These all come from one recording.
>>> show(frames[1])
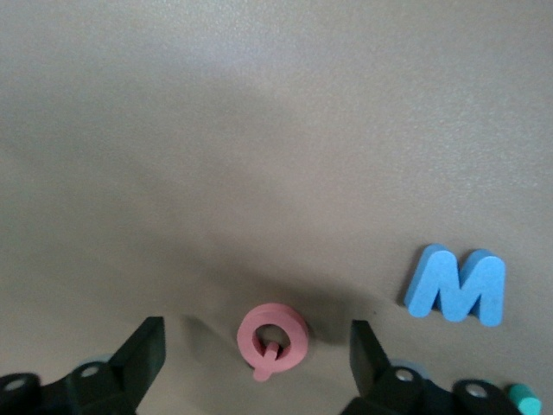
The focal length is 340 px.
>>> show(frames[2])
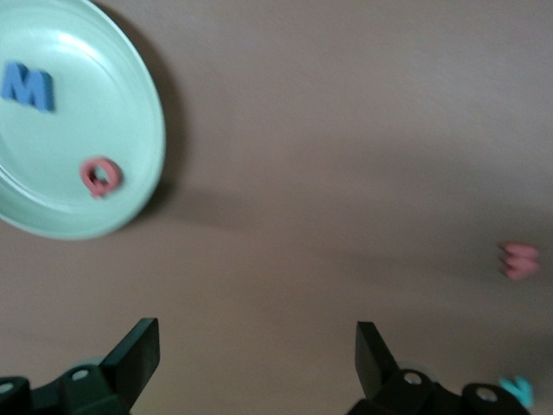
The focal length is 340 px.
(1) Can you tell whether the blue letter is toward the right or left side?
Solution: left
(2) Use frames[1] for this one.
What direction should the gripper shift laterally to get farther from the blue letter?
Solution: left
